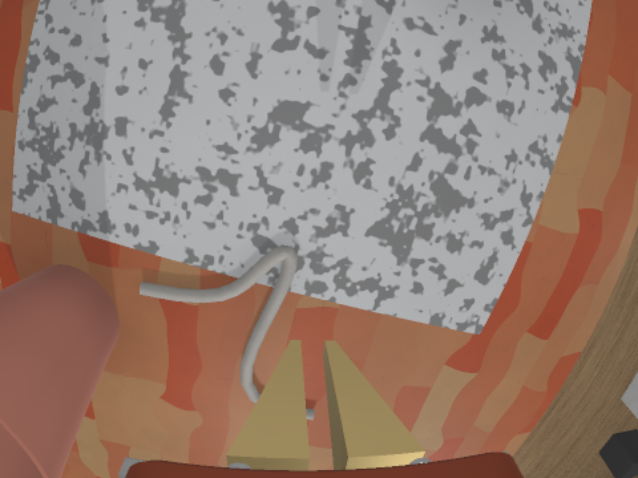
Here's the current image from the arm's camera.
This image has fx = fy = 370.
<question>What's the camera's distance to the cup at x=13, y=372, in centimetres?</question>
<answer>9.2 centimetres.</answer>
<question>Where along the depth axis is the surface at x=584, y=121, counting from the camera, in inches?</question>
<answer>6.3 inches.</answer>
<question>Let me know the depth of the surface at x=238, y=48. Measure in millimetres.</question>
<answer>141 millimetres.</answer>
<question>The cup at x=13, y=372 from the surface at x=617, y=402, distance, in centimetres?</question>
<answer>261.6 centimetres.</answer>
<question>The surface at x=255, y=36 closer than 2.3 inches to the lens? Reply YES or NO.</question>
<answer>NO.</answer>
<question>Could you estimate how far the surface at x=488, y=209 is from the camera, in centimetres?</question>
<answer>17.2 centimetres.</answer>
